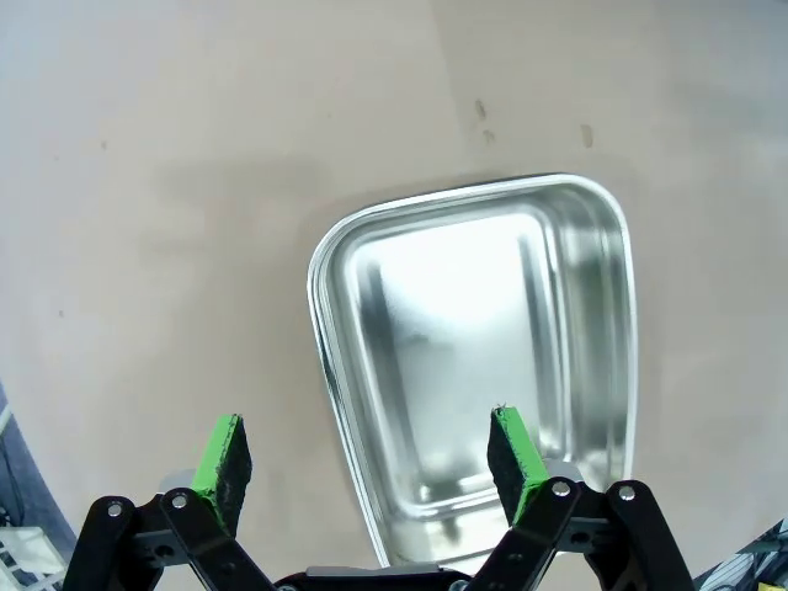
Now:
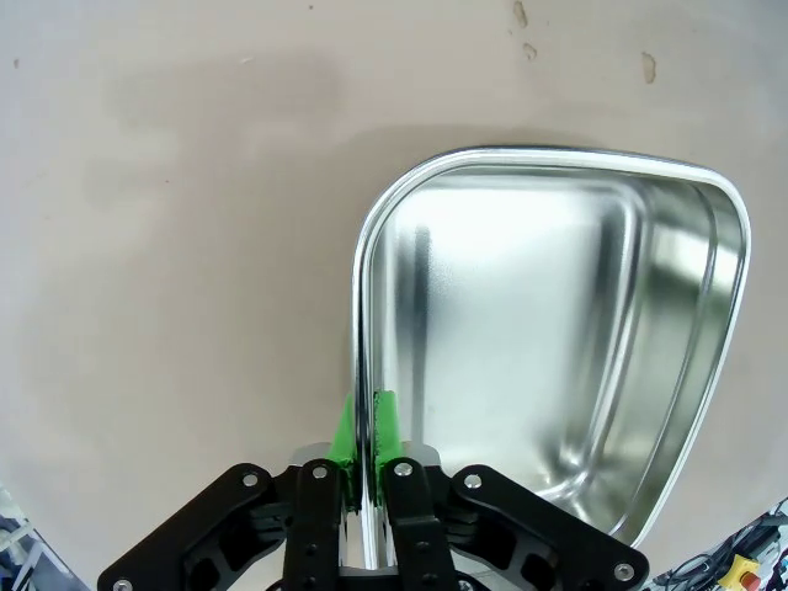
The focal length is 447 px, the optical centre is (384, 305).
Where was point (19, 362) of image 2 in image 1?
[91, 387]
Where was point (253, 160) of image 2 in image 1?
[291, 228]
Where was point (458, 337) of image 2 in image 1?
[450, 359]
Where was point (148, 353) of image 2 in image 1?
[207, 378]
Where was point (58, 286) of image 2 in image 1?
[134, 323]
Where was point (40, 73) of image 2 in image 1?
[123, 156]
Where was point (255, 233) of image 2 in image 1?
[294, 282]
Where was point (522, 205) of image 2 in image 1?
[491, 253]
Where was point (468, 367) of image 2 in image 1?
[460, 383]
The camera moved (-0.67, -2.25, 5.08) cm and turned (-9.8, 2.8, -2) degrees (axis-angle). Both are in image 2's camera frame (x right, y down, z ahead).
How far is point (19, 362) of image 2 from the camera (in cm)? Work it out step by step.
Same point in image 1: (91, 387)
Lens distortion: too large to triangulate
Depth ≈ 15.7 cm
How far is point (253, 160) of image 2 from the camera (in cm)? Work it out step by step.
Same point in image 1: (291, 228)
Lens distortion: too large to triangulate
Depth ≈ 13.9 cm
